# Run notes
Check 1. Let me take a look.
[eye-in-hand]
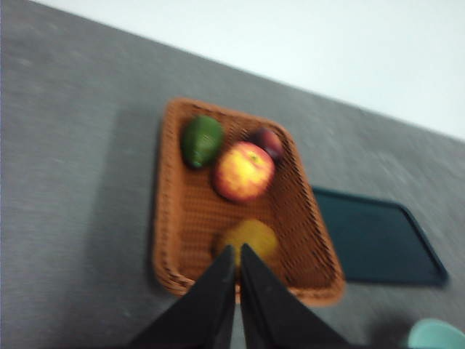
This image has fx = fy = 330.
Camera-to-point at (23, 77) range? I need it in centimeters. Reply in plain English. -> Roughly 45.6 cm.
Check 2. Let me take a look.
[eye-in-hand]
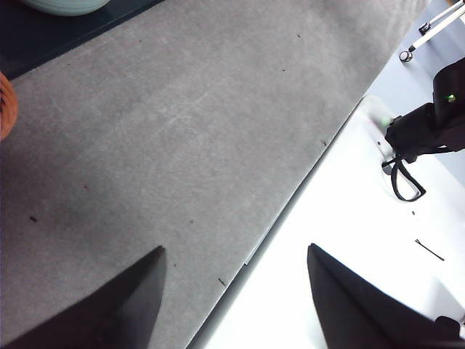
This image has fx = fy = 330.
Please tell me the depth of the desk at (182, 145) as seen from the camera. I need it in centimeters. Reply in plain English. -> It's roughly 31.9 cm from the lens.
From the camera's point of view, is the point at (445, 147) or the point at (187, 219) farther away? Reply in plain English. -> It would be the point at (445, 147).
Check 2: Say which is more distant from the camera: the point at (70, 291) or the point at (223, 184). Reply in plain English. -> It's the point at (223, 184).
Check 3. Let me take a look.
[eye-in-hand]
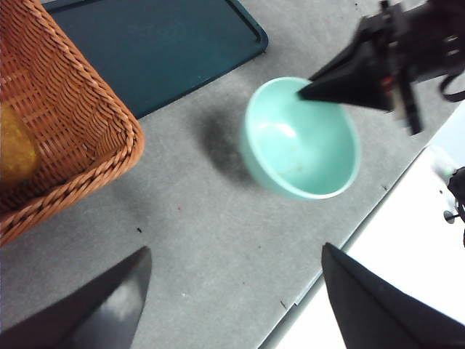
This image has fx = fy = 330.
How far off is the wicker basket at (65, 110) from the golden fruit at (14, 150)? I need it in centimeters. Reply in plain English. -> About 7.4 cm.
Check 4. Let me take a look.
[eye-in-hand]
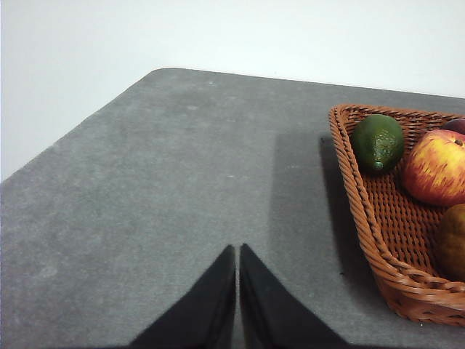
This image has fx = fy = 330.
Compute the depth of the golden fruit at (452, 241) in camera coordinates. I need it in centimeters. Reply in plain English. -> It's about 24.8 cm away.
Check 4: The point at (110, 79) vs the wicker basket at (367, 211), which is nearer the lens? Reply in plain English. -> The wicker basket at (367, 211) is nearer the lens.
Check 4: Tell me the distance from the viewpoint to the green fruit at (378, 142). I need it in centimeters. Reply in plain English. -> Around 35.5 cm.
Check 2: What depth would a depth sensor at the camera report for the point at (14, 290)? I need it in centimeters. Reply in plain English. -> 22.4 cm, roughly.
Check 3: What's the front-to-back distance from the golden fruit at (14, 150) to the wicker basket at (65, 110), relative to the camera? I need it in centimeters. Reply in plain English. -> 6.1 cm more distance.
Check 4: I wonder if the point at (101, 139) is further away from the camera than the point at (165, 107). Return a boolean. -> False
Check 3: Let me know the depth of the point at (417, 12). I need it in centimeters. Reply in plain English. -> Roughly 27.4 cm from the viewpoint.
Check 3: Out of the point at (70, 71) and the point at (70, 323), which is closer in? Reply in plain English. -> The closer one is the point at (70, 323).
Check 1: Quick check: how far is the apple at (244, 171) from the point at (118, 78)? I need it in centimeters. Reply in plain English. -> 29.9 cm
